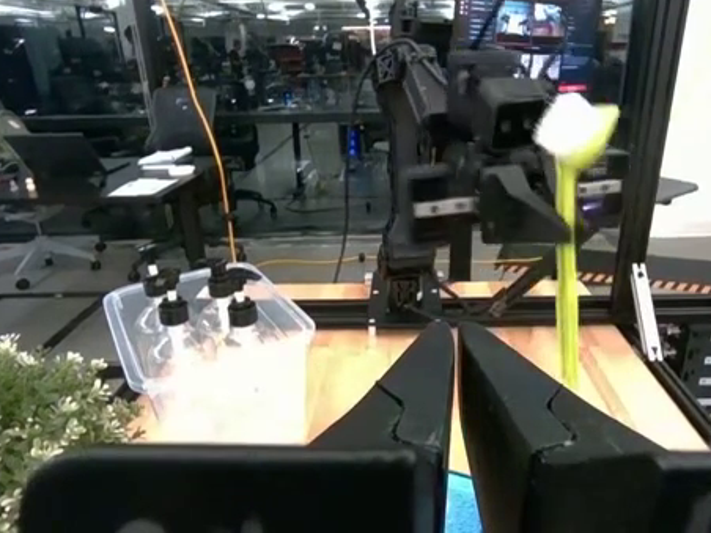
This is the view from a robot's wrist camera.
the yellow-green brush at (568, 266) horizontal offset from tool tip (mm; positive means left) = -93
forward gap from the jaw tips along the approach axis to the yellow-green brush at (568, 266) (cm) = 21.4
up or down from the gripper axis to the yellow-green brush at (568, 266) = down
